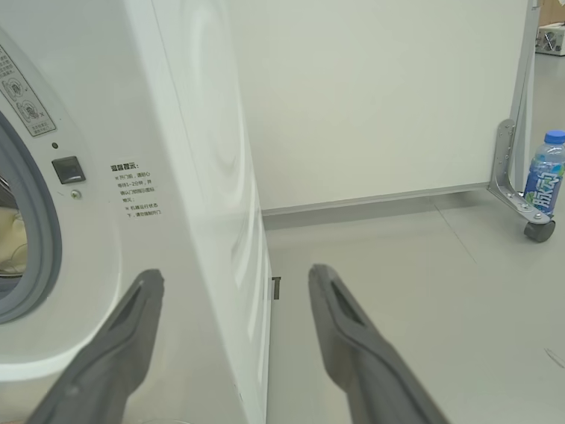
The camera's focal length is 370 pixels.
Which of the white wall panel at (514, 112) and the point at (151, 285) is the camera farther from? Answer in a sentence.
The white wall panel at (514, 112) is more distant.
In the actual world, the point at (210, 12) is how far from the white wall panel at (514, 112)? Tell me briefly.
Around 77.9 centimetres.
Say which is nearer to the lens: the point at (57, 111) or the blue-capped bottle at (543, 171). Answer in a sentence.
I'd say the point at (57, 111).
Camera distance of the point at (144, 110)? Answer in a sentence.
It's 25.5 centimetres away.
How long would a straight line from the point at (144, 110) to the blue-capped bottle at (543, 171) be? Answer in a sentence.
That's roughly 94.2 centimetres.
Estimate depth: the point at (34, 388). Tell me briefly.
Roughly 41.3 centimetres from the viewpoint.
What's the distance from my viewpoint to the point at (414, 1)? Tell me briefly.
About 76.9 centimetres from the camera.
